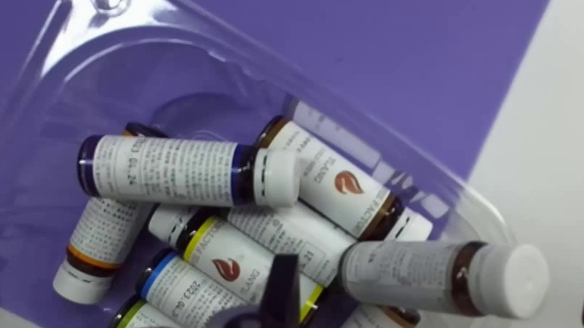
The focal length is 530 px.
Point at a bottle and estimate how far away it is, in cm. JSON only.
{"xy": [474, 278], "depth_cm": 15.9}
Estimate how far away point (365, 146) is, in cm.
23.9
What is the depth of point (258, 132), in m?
0.24
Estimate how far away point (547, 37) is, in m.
0.23
